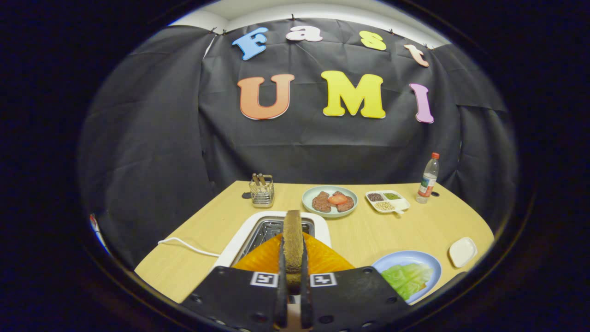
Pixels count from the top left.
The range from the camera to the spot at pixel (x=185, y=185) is 639 mm.
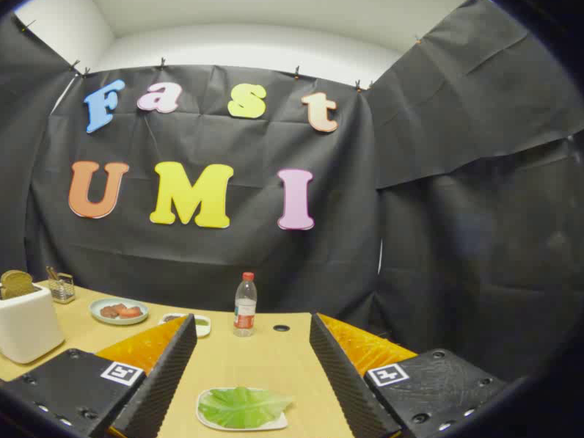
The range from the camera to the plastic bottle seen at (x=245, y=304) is 624 mm.
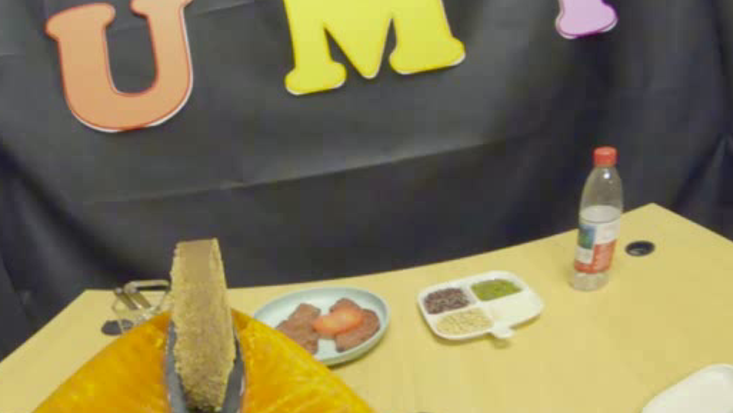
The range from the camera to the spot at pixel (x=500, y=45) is 847 mm.
